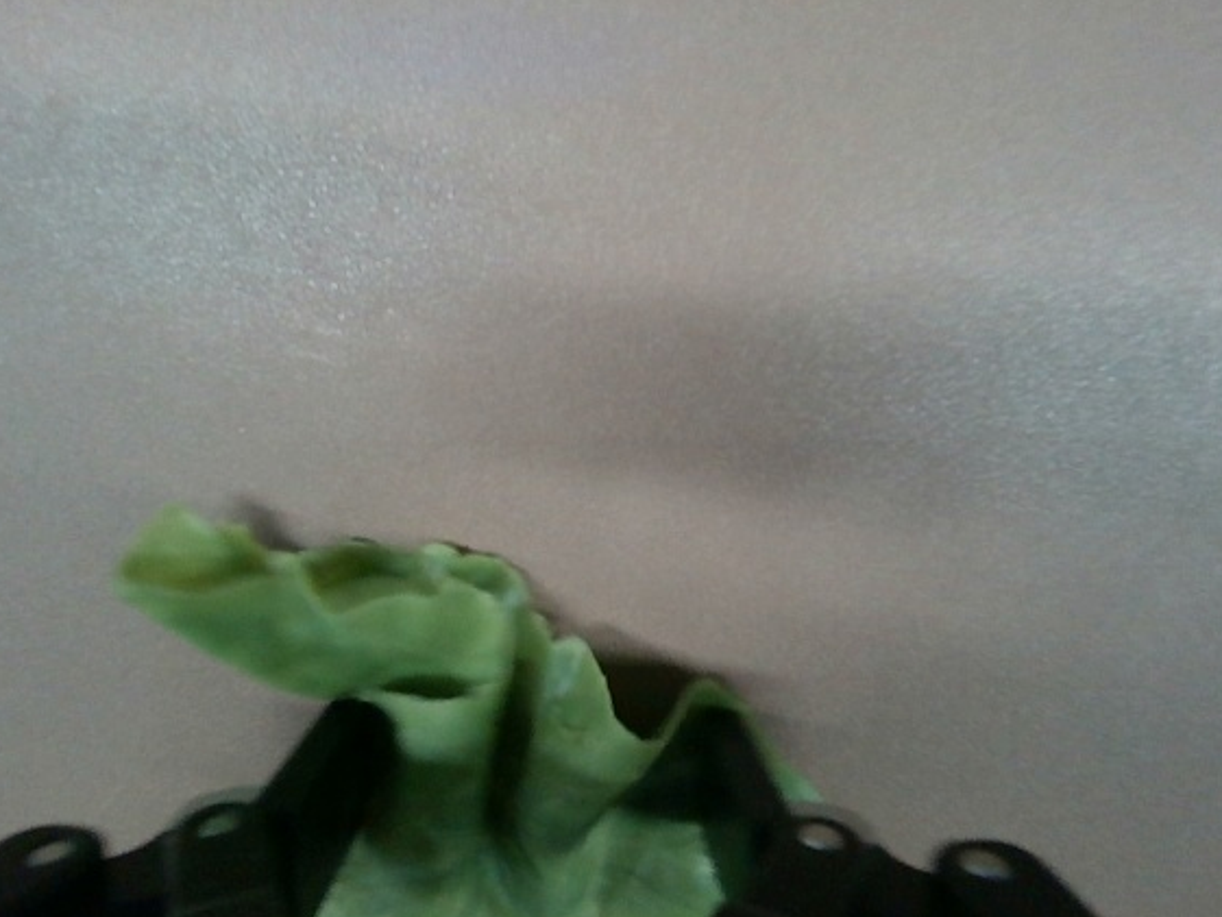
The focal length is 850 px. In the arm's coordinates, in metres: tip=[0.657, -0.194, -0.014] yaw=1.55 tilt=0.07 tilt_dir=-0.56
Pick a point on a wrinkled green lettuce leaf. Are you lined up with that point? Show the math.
Wrinkled green lettuce leaf: at (462, 756)
Going straight down, the gripper lands at: (535, 768)
Gap right in the image ≈ -0.008 m
Gap up in the image ≈ 0.019 m
Image right, in the arm's axes = (cos(yaw), sin(yaw)) = (cos(1.55), sin(1.55)) = (0.021, 1.000)
Image up, in the arm's axes = (-sin(yaw), cos(yaw)) = (-1.000, 0.021)
Move = gap right × image right + gap up × image up = -0.008 × (0.021, 1.000) + 0.019 × (-1.000, 0.021) = (-0.019, -0.008) m
Target = tip + move = (0.657, -0.194) + (-0.019, -0.008) = (0.638, -0.202) m
Distance to move = √((-0.019)² + (-0.008)²) = 0.021 m
Lined up (within 0.02 m)? 0.021 ≥ 0.02, so no
